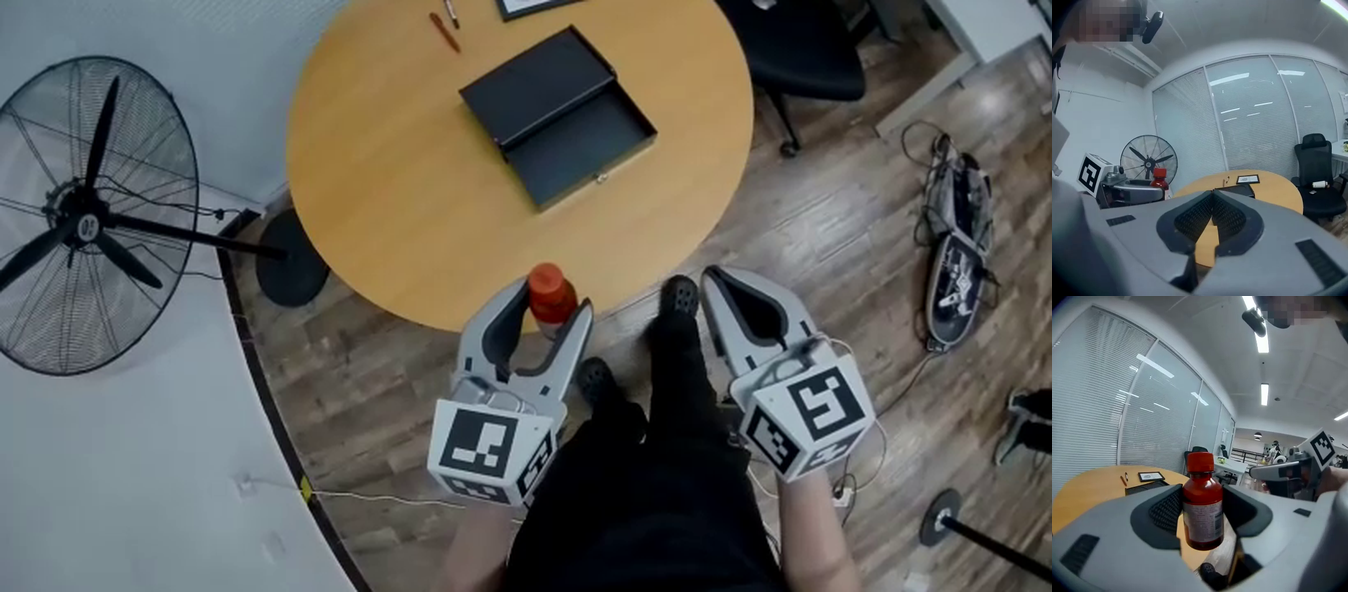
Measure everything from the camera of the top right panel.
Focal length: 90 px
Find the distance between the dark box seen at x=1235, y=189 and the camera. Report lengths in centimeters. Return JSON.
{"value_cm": 50.9}
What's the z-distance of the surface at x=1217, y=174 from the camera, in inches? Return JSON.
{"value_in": 40.3}
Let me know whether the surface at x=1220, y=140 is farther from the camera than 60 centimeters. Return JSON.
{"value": true}
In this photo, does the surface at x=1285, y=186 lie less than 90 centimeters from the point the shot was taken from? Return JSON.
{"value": true}
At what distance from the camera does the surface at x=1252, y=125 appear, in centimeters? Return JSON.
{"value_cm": 97.8}
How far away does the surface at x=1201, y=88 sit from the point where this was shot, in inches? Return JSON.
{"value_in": 45.6}
